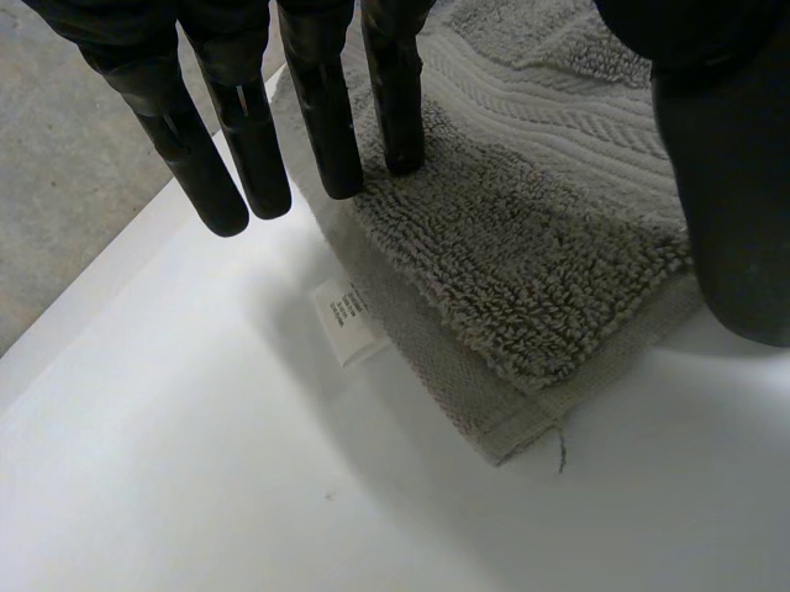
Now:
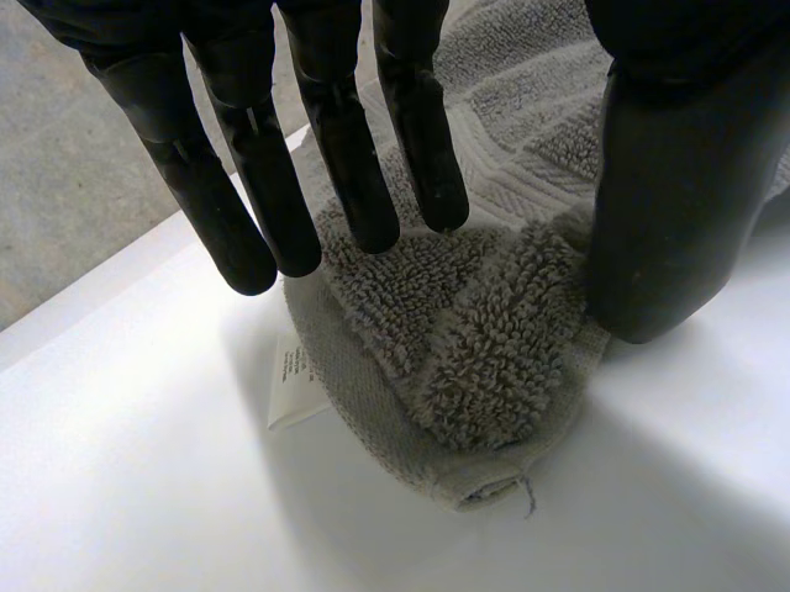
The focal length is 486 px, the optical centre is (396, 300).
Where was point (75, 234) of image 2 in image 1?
[62, 235]
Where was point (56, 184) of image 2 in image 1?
[29, 187]
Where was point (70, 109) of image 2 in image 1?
[25, 105]
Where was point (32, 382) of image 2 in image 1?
[78, 376]
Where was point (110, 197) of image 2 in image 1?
[87, 191]
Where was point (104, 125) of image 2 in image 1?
[63, 117]
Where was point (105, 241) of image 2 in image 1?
[93, 236]
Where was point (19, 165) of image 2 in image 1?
out of view
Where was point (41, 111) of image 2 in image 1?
out of view
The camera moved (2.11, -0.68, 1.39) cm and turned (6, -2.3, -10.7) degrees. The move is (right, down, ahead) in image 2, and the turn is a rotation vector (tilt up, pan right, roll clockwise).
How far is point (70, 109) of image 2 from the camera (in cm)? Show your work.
Same point in image 1: (25, 105)
Lens distortion: small
Without the rotation = (25, 105) rotated by (-6, 2.3, 10.7) degrees = (104, 108)
Disparity in x = 104 - 70 = 34 px
Pixels from centre = 104 - 396 = -292 px
Depth = (focal length × move right - pixels from centre × move ahead) / disparity = (486 × 2.11 - (-292) × 1.39) / 34 = (1025.46 - (-405.88)) / 34 = 1431.34 / 34 = 42.1 cm
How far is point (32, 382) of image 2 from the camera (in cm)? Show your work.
Same point in image 1: (78, 376)
Lens distortion: small
Without the rotation = (78, 376) rotated by (-6, 2.3, 10.7) degrees = (87, 368)
Disparity in x = 87 - 32 = 55 px
Pixels from centre = 87 - 396 = -309 px
Depth = (focal length × move right - pixels from centre × move ahead) / disparity = (486 × 2.11 - (-309) × 1.39) / 55 = (1025.46 - (-429.51)) / 55 = 1454.97 / 55 = 26.5 cm
